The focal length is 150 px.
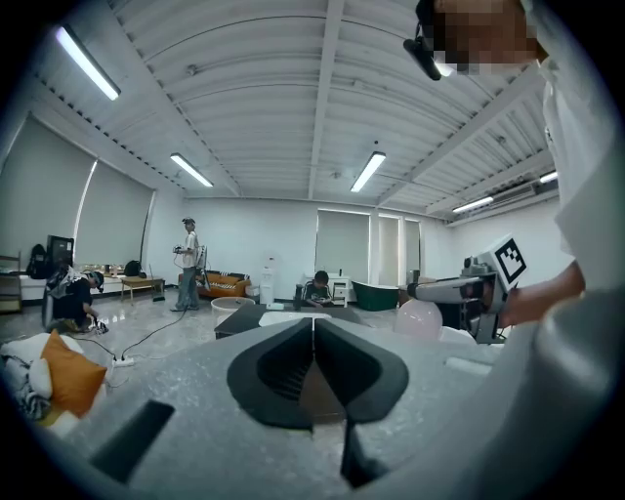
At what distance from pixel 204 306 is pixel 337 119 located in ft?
13.48

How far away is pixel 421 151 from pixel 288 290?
407.7 centimetres

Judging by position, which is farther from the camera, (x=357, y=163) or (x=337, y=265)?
(x=337, y=265)

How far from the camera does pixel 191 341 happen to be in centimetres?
137.1

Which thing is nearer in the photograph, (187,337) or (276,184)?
(187,337)

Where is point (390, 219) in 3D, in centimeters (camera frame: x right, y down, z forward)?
(238.8, -82.6, 422.7)

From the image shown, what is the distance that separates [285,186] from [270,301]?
2.86m

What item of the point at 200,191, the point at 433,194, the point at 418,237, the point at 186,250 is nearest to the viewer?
the point at 186,250

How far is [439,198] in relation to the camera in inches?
126.79

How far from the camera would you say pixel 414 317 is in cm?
18.8

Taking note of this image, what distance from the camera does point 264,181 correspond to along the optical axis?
3.27 m

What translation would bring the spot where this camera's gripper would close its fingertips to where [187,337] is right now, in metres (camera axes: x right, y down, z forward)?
(-1.674, 1.170, 1.306)

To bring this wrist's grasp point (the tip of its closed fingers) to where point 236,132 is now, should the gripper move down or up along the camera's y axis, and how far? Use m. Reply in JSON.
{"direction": "up", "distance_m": 1.774}

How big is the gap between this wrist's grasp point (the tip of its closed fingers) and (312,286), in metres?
2.46

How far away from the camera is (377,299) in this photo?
3221 mm

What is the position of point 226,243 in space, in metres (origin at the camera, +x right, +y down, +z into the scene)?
(-2.407, -0.059, 3.727)

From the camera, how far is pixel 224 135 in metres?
1.77

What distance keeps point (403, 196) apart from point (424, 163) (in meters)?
1.56

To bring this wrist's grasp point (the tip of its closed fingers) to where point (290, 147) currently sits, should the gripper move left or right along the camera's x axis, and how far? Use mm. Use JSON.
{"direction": "left", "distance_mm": 382}

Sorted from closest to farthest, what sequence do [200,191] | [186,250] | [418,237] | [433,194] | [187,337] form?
[187,337], [186,250], [433,194], [200,191], [418,237]

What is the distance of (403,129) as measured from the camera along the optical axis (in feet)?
4.99

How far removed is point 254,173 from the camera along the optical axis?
2.92m

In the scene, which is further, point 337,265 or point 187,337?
point 337,265

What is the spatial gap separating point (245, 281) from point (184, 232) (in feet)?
8.47

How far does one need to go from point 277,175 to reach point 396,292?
13.127ft

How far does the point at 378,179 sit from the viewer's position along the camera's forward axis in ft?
9.46

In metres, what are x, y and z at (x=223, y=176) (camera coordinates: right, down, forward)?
(-1.959, -1.518, 2.742)
